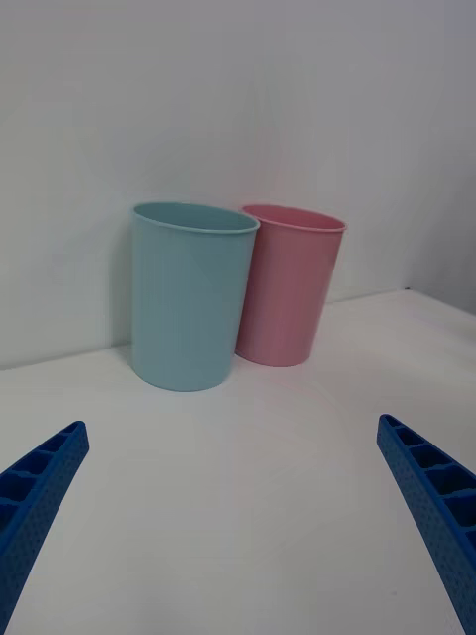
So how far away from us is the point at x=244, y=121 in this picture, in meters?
around 0.576m
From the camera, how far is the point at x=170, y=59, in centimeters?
around 47.9cm
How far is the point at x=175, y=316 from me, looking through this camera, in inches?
around 18.1in
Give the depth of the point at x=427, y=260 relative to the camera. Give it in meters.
around 1.051m
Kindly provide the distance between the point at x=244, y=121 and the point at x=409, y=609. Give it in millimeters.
around 599mm
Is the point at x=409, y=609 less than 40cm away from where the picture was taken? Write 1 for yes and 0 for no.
1
